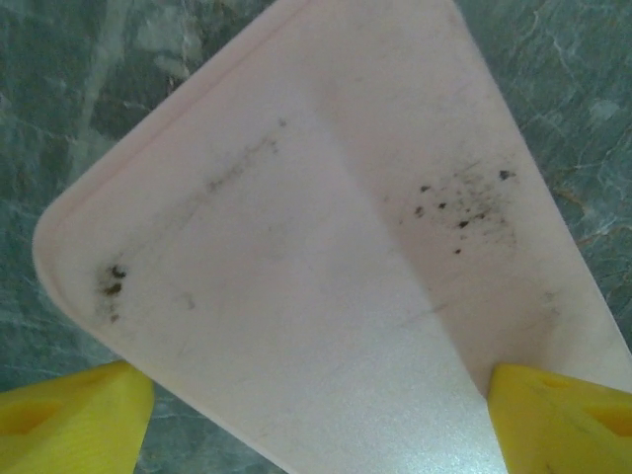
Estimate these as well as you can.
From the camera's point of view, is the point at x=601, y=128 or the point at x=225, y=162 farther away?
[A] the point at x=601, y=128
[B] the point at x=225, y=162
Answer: A
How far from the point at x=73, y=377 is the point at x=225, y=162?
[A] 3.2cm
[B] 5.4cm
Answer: B
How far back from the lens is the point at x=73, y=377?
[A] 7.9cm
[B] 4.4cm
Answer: A
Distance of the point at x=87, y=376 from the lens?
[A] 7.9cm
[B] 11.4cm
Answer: A
